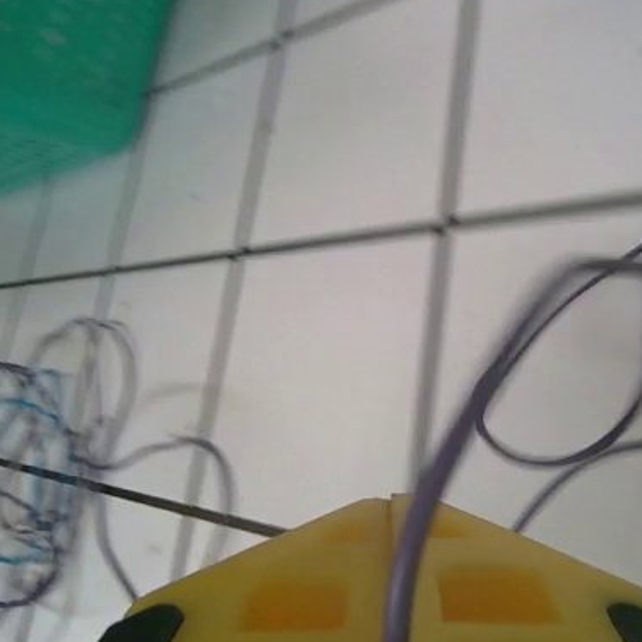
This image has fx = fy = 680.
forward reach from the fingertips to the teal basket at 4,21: 235 millimeters
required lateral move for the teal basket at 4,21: left
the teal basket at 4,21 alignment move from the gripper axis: left 161 millimeters / up 45 millimeters
